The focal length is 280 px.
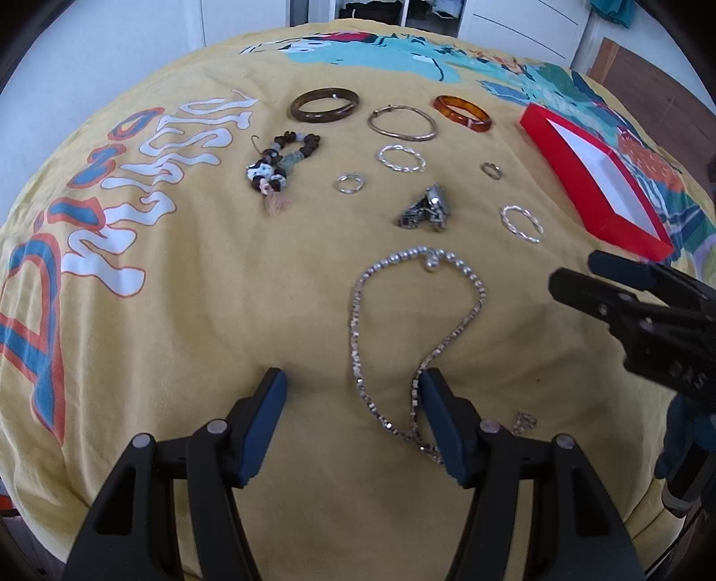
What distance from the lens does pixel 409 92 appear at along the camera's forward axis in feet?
0.865

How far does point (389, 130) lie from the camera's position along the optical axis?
0.218m

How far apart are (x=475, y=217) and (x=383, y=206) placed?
0.212 ft

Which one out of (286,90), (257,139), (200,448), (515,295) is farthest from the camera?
(286,90)

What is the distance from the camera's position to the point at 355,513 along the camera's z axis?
0.274ft

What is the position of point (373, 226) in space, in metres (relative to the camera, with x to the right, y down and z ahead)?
(0.011, -0.043, 0.153)

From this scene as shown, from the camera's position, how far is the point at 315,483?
8.8 cm

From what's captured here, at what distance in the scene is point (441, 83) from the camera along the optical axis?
0.299 m

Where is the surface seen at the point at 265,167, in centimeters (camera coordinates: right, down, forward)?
(-6.1, -9.2, 16.6)

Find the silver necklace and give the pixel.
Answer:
[358, 313]

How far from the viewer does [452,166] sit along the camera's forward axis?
198 mm

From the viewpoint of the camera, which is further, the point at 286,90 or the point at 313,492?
the point at 286,90

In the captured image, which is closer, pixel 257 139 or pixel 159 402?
pixel 159 402

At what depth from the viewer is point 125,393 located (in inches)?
3.52

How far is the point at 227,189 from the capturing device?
15.7cm

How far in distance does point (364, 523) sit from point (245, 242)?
0.472 feet

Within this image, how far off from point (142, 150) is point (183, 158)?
7.6 centimetres

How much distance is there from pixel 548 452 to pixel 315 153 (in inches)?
8.87
